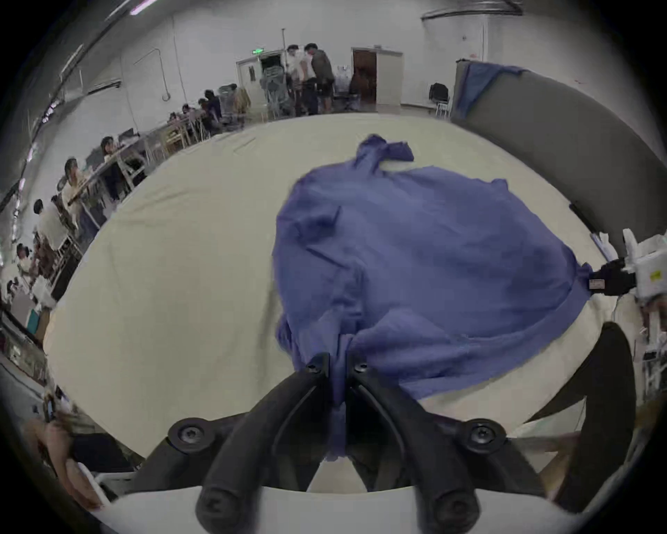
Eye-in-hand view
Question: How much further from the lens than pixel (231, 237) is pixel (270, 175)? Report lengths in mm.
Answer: 126

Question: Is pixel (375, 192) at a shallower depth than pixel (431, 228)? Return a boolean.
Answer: false

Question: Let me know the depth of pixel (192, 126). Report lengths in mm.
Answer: 3077

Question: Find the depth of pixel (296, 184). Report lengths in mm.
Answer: 358

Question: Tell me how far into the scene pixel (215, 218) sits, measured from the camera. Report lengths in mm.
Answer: 317

